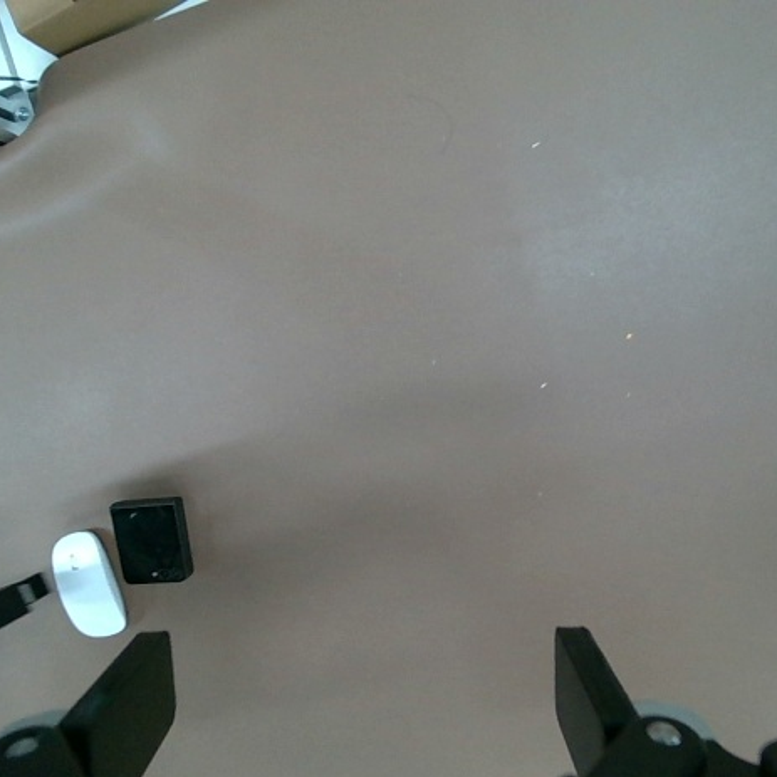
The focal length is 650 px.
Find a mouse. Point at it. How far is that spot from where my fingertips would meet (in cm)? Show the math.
Where the fingertips would meet: at (364, 641), depth ≈ 16.4 cm
Mouse: at (89, 581), depth ≈ 64.6 cm
Forward = object depth - fingertip depth = 64.6 - 16.4 = 48.2 cm
Right of the fingertips ≈ -30.7 cm
Down from the fingertips ≈ 11.7 cm
Distance = √(forward² + right² + down²) = √(48.2² + (-30.7)² + 11.7²) = 58.3 cm
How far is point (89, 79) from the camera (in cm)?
59.7
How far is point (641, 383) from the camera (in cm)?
55.4
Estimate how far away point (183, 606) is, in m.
0.659
